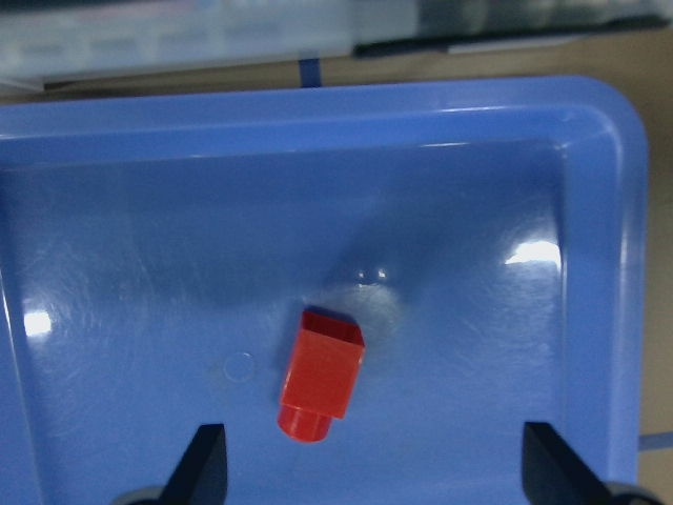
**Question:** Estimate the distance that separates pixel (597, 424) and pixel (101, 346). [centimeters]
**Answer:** 25.6 centimeters

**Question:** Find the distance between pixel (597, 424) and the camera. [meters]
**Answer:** 0.250 meters

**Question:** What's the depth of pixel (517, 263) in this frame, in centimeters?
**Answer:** 25.1 centimeters

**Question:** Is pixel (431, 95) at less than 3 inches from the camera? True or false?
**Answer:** false

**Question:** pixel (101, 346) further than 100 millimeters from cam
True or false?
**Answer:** true

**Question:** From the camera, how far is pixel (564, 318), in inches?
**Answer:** 10.1 inches

